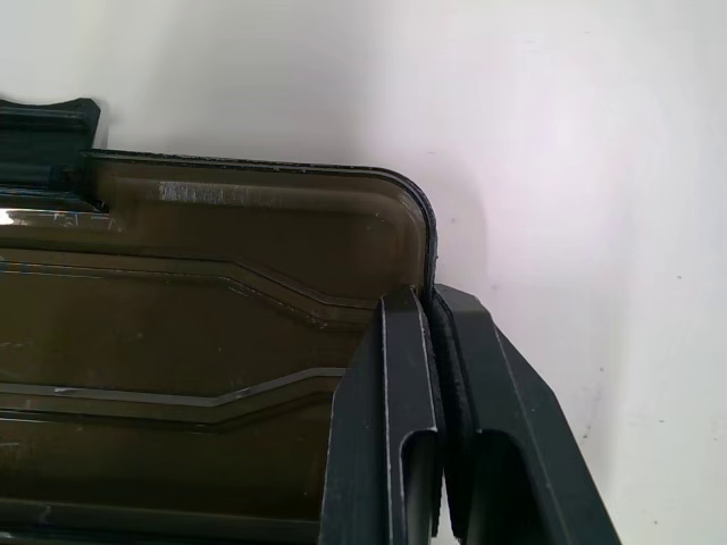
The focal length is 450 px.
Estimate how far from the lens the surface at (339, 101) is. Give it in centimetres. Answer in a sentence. By my estimate, the surface at (339, 101) is 11.9 cm from the camera.
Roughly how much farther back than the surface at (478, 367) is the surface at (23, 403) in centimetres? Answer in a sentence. The camera's distance to the surface at (23, 403) is greater than its distance to the surface at (478, 367) by 3.7 cm.
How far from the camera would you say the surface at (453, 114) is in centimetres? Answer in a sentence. From where the picture was taken, the surface at (453, 114) is about 11.8 cm away.
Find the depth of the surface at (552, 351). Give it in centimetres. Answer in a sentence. The camera sees the surface at (552, 351) at a depth of 10.8 cm.
